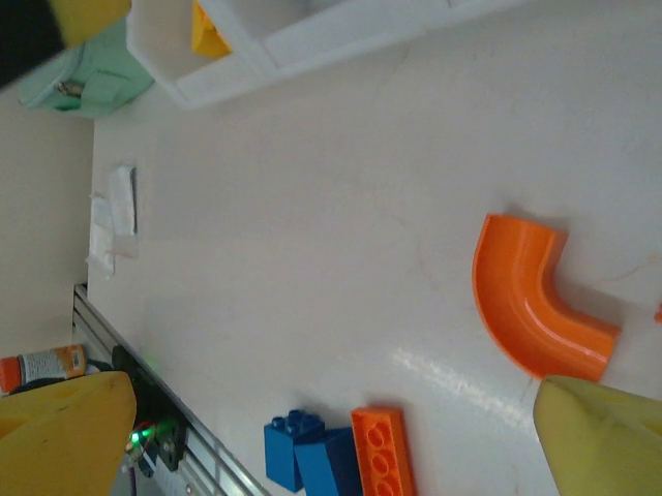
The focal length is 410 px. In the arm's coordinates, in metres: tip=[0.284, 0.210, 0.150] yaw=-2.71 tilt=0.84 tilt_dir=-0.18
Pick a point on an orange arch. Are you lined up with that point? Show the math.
Orange arch: pixel (533, 300)
Where the gripper would land if lowered vertically: (519, 317)
Offset right in the image ≈ 0.006 m
Offset up in the image ≈ 0.008 m
Image right, in the arm's axes = (cos(yaw), sin(yaw)) = (cos(-2.71), sin(-2.71)) = (-0.908, -0.418)
Image up, in the arm's axes = (-sin(yaw), cos(yaw)) = (0.418, -0.908)
Move = offset right × image right + offset up × image up = 0.006 × (-0.908, -0.418) + 0.008 × (0.418, -0.908) = (-0.002, -0.010) m
Goal = tip + move = (0.284, 0.210) + (-0.002, -0.010) = (0.282, 0.200) m
Distance to move = √((-0.002)² + (-0.010)²) = 0.010 m
Lined up (within 0.02 m)? 0.010 < 0.02, so yes
